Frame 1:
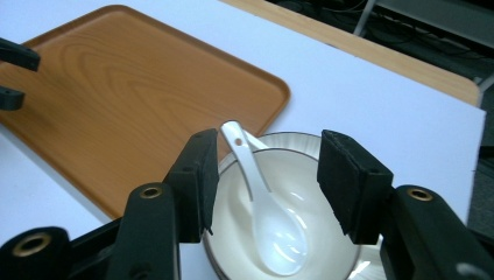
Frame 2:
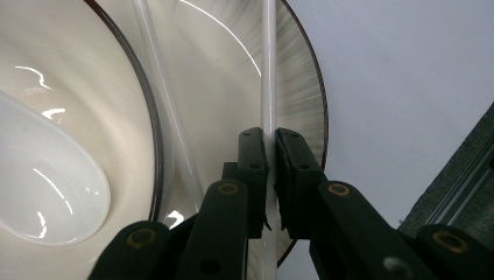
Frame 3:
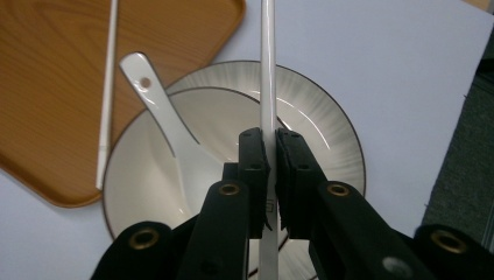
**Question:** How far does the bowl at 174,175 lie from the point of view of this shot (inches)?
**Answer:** 7.3

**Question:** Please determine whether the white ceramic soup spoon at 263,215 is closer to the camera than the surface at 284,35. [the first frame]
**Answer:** yes

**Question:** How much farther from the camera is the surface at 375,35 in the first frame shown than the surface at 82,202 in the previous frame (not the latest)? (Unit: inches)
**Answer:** 56.8

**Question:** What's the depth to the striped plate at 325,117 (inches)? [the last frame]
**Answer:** 8.4

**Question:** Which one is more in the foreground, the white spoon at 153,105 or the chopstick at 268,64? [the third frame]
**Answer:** chopstick

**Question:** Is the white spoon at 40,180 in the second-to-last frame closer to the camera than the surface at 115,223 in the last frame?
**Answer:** yes

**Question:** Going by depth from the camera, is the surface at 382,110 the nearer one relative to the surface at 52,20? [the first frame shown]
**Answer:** yes

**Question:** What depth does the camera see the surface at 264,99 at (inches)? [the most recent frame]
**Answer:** 4.2

